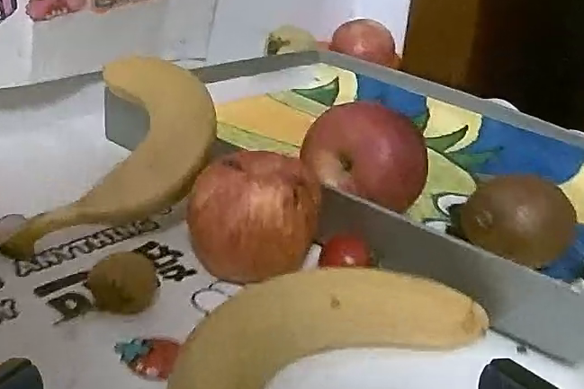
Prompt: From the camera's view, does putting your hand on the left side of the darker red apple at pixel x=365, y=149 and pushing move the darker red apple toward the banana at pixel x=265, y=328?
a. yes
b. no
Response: b. no

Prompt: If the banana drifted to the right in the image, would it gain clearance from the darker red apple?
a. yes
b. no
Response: b. no

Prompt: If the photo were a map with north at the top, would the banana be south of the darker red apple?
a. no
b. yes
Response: b. yes

